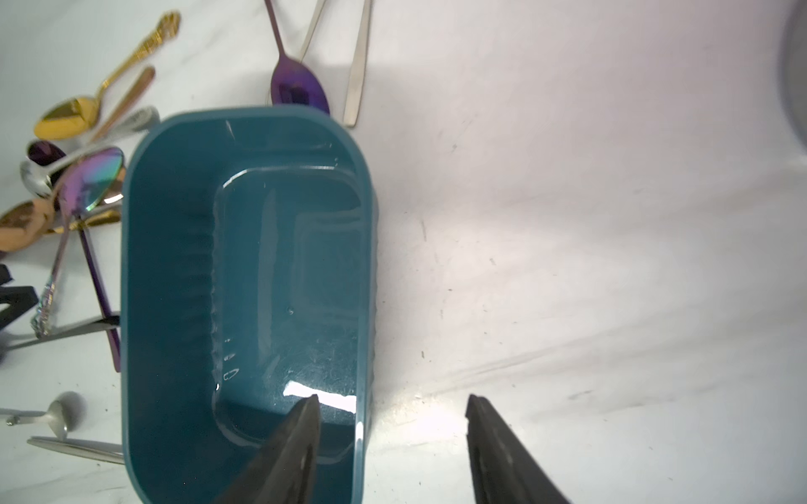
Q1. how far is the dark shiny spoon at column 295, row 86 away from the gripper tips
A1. Around 209 millimetres.

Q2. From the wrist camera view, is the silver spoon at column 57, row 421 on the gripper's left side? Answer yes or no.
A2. Yes.

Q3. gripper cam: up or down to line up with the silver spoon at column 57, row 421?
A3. Down.

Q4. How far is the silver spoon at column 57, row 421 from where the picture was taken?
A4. Around 278 millimetres.

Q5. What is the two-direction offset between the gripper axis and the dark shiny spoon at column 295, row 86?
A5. Left by 72 millimetres; up by 97 millimetres.

